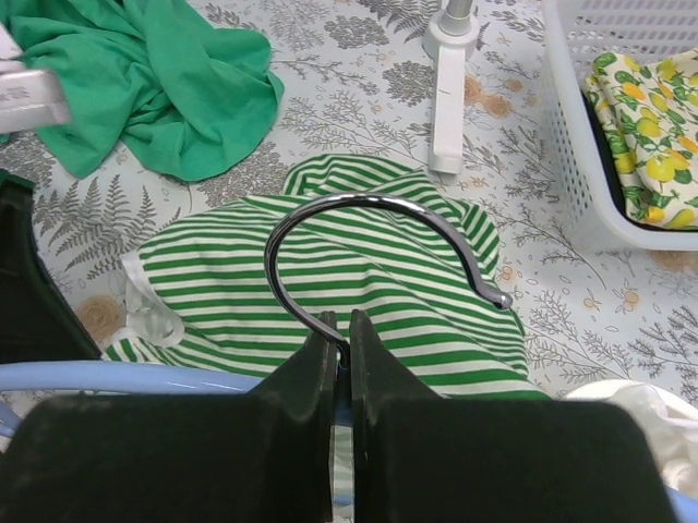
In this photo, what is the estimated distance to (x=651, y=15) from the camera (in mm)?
405

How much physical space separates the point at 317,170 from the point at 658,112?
314 mm

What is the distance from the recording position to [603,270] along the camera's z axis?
40.0 cm

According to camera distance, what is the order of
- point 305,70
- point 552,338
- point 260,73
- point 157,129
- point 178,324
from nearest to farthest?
point 178,324, point 552,338, point 157,129, point 260,73, point 305,70

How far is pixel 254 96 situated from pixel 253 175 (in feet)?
0.274

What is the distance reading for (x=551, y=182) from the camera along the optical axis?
0.431 m

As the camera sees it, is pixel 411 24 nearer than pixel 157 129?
No

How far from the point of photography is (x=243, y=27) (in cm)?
48.1

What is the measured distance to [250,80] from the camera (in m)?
0.415

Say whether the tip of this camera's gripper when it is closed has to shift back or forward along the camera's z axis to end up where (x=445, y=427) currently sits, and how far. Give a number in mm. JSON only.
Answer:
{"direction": "back", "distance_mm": 117}

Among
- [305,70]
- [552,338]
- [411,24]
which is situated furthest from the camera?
[411,24]

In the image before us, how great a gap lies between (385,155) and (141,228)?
9.57 inches

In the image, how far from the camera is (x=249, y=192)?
0.409 m

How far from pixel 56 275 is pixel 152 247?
136 mm

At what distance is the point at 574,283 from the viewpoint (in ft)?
1.292

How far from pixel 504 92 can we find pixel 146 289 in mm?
412

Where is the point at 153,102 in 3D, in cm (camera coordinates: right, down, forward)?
(-19.2, -16.0, 41.6)

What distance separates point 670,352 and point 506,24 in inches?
15.70

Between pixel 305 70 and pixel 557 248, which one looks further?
pixel 305 70

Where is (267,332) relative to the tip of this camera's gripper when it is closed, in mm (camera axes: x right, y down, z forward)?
(-56, 28, 154)

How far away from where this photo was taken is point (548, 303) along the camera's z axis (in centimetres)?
38.6

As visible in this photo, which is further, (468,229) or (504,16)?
(504,16)

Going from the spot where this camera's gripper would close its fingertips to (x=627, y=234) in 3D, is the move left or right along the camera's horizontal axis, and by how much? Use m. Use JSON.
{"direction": "right", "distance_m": 0.195}

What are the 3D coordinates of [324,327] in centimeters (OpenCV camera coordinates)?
(-0.7, 1.7, 11.8)

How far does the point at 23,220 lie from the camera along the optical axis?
0.669 feet

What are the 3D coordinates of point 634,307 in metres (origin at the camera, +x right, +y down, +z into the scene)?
(0.261, 0.038, 0.389)

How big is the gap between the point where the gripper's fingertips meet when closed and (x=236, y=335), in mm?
179
